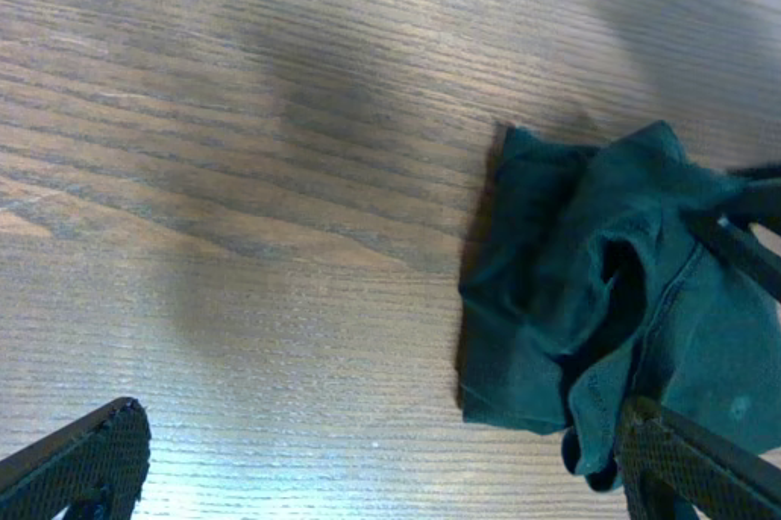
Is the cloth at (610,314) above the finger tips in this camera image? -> Yes
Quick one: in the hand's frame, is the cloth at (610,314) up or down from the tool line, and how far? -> 4.1 cm down
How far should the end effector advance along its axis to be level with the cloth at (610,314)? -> About 9.8 cm
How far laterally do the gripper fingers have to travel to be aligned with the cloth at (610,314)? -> 9.7 cm to the right
